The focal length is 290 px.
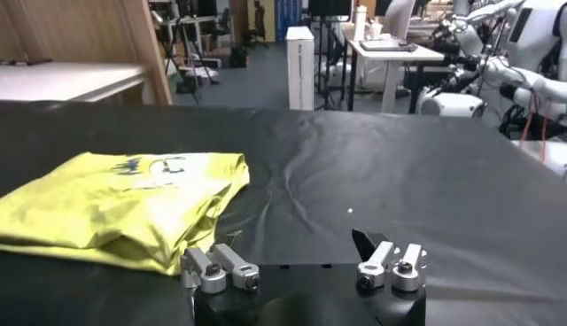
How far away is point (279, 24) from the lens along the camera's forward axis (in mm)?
6510

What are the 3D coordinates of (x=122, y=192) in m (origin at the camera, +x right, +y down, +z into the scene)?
(-0.202, 0.030, 0.362)

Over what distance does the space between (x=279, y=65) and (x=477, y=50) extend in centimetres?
326.8

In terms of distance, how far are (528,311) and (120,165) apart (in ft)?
1.61

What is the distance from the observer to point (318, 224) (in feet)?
1.17

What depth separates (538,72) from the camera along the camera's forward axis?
1509 mm

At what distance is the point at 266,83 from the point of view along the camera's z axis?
13.389ft

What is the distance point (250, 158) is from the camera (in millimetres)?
504

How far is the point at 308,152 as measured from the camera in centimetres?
51.5

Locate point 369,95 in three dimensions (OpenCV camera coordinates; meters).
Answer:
(1.020, -0.875, 3.499)

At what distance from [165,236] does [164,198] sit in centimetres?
5.7

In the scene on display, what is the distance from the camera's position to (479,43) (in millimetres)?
2325

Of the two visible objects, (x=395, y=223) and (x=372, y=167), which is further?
(x=372, y=167)

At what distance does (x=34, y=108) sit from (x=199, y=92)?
3105 millimetres

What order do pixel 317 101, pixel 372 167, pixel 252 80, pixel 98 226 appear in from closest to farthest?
pixel 98 226, pixel 372 167, pixel 317 101, pixel 252 80

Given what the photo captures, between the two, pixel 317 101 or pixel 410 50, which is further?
pixel 317 101

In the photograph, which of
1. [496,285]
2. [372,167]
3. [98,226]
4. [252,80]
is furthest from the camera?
[252,80]

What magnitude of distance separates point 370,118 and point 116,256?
1.791ft

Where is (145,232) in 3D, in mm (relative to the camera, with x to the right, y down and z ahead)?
(-141, 65, 295)

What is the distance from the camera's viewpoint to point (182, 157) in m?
0.43

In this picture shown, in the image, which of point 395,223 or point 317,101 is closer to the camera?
point 395,223

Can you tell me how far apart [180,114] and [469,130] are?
0.64m

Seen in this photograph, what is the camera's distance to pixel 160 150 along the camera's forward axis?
0.54 meters
